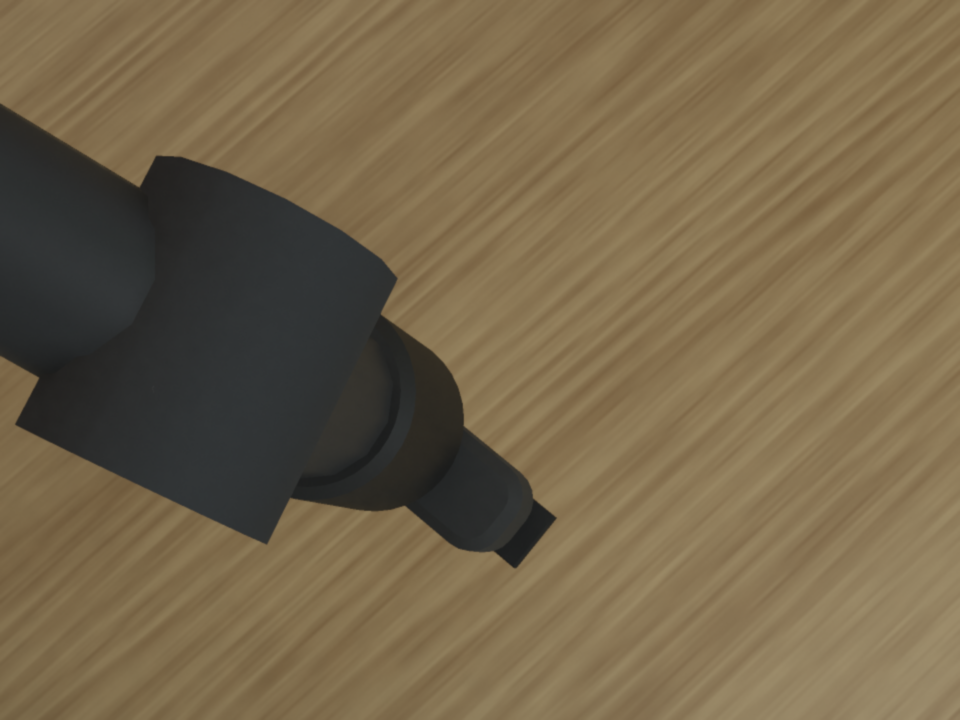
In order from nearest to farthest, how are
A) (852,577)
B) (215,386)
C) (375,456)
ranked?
(215,386) → (375,456) → (852,577)

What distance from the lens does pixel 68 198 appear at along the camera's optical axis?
0.280 meters

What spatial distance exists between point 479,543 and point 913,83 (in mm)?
375

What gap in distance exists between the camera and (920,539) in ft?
2.185

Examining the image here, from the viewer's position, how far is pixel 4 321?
0.919 feet

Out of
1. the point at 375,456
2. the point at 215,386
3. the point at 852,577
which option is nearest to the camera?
the point at 215,386

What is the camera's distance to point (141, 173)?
69.4 cm

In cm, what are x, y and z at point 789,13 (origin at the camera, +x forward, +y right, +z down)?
(70.6, 14.0, -15.7)

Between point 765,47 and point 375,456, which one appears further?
point 765,47

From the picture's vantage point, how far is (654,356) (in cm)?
68.0

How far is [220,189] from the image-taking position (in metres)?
0.283

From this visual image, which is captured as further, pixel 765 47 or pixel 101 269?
pixel 765 47

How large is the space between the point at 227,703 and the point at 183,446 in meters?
0.403

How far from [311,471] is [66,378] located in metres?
0.084

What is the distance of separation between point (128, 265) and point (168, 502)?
403 mm

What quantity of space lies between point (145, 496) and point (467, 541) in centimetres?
27.5

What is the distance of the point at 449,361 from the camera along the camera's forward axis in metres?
0.679

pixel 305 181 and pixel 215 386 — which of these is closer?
pixel 215 386

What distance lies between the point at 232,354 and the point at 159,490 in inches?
1.07

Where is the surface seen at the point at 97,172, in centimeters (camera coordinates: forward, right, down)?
(28.8, -7.1, -3.5)

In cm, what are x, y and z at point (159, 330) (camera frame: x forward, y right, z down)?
(27.8, -5.7, -0.5)

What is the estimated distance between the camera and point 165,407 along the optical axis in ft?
0.905

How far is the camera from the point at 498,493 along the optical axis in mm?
432
